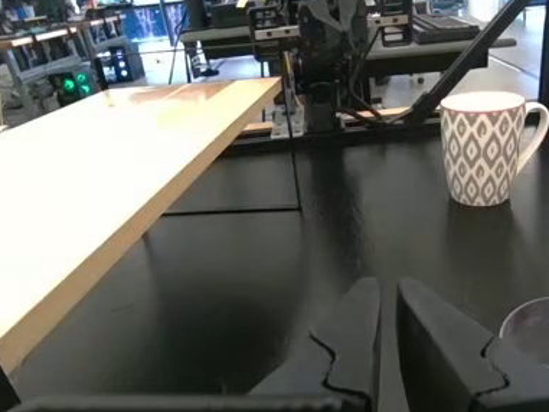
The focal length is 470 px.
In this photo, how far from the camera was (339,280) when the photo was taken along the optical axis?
1.304ft

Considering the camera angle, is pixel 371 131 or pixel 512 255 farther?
pixel 371 131

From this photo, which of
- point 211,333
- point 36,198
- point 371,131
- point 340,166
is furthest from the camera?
point 371,131

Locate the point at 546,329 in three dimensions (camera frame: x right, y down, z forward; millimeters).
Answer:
(137, 62, 215)

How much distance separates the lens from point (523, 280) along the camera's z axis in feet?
1.147

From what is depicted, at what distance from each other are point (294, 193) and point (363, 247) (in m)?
0.158

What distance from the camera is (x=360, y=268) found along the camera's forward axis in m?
0.407

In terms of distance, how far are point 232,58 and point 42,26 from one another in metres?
3.830

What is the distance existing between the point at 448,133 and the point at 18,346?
1.344ft

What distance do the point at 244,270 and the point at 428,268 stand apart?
168 millimetres

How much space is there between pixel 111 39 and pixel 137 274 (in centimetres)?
467.2

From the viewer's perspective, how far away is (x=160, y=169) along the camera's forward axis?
0.919 ft

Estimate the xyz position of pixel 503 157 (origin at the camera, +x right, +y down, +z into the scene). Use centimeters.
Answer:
(22.8, -4.9, 43.7)

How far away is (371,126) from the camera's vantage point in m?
0.721

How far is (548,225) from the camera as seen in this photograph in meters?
0.413

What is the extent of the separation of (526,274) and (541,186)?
176mm

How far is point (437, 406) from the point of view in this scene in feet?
0.229

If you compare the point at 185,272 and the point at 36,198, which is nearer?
the point at 36,198

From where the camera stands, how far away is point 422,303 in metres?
0.084

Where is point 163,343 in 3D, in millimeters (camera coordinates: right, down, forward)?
(-83, 105, 367)

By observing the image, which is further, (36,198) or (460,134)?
(460,134)

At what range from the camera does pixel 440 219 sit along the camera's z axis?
458 millimetres

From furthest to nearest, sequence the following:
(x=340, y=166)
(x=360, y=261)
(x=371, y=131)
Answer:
(x=371, y=131)
(x=340, y=166)
(x=360, y=261)
